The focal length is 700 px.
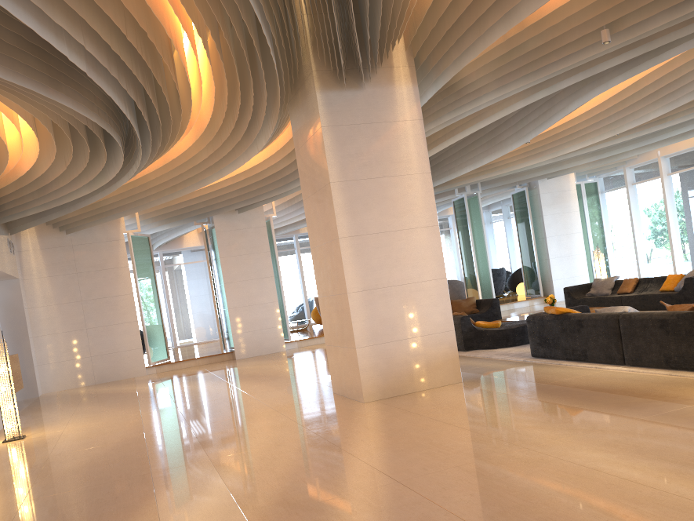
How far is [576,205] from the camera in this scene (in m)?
20.2

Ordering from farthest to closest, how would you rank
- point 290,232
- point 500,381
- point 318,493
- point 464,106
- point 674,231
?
point 290,232 → point 674,231 → point 464,106 → point 500,381 → point 318,493

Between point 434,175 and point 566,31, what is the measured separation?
905 centimetres

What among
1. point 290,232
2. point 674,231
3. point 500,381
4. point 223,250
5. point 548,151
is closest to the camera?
point 500,381

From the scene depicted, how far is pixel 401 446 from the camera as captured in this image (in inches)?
213

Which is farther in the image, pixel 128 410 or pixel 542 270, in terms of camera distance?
pixel 542 270

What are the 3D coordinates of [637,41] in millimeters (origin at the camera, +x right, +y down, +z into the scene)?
(3411, -2561, 8252)

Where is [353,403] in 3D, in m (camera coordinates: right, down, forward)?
(0.07, 1.63, 7.83)

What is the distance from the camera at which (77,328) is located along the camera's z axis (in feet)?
52.8

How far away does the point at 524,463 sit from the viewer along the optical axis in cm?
444

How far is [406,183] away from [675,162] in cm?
1313

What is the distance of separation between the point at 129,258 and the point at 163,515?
20152 millimetres

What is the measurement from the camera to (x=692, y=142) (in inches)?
689

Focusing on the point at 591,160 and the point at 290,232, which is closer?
the point at 591,160

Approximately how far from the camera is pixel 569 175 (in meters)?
20.2

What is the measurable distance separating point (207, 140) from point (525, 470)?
26.3 ft

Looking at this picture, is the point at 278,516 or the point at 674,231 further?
the point at 674,231

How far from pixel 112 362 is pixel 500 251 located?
16236mm

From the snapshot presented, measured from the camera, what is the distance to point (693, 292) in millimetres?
11838

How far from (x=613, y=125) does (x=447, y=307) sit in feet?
24.5

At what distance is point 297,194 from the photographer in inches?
702

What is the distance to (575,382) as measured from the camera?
6.97 metres

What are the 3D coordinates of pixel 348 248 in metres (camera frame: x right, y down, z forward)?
(0.02, -0.13, 7.84)
